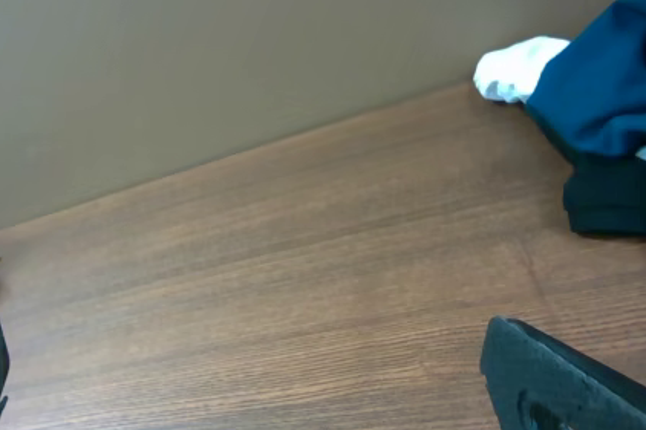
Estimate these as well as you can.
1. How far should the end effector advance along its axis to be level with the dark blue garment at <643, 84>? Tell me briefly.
Looks like 24.1 cm.
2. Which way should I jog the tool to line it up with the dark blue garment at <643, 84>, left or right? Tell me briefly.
Should be right.
